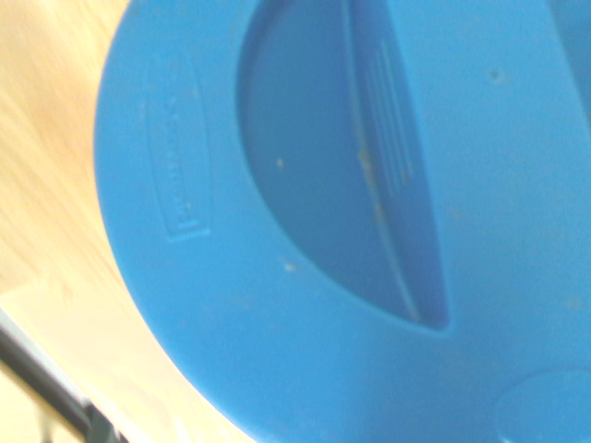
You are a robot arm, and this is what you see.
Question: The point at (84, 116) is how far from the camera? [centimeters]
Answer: 35 cm

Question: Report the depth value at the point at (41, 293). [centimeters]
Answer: 40 cm

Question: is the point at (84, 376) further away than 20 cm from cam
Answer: yep

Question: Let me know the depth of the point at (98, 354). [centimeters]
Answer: 44 cm

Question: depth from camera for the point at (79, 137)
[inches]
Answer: 14 in

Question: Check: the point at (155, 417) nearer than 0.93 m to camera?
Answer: yep

